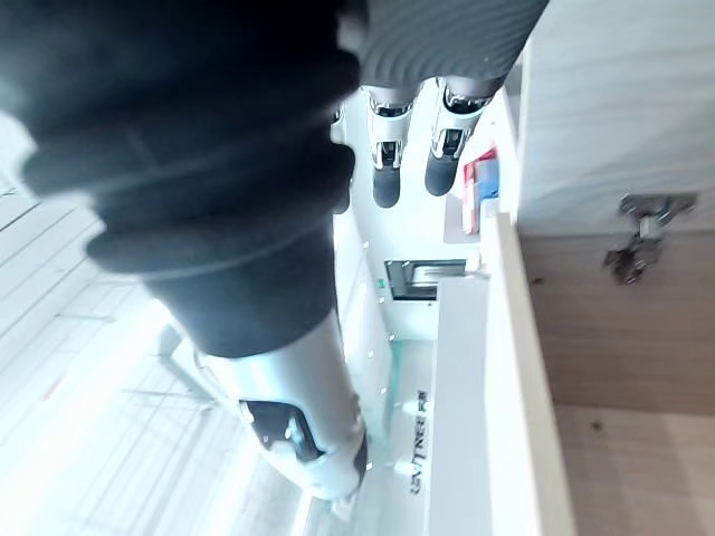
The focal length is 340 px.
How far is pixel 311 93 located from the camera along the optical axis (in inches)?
3.65

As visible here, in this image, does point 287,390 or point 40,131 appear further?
point 287,390

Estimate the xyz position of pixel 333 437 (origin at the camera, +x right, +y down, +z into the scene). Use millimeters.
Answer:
(-8, 95, 206)

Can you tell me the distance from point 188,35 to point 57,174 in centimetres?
4.5

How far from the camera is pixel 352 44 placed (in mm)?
76

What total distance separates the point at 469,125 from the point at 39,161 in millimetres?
151

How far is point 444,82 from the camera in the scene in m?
0.103

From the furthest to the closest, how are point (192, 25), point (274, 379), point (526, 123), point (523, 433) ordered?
point (526, 123)
point (523, 433)
point (274, 379)
point (192, 25)

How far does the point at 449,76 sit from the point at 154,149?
0.084 m

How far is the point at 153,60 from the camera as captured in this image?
70mm

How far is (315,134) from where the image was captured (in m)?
0.109

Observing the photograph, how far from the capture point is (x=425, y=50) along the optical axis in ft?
0.222

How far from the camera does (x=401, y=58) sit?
0.241 feet

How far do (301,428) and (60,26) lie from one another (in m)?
0.187

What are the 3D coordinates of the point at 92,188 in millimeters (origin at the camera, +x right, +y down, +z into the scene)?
(-66, -24, 88)

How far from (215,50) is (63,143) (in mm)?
41

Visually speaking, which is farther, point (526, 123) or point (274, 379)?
point (526, 123)

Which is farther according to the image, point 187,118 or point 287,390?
point 287,390

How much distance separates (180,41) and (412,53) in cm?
5.0

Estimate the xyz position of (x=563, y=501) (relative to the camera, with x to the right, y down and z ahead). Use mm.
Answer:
(132, 135, 205)

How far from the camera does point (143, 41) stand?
0.066m

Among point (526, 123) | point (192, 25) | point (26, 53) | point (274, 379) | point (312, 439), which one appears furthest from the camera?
point (526, 123)

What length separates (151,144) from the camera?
0.084m
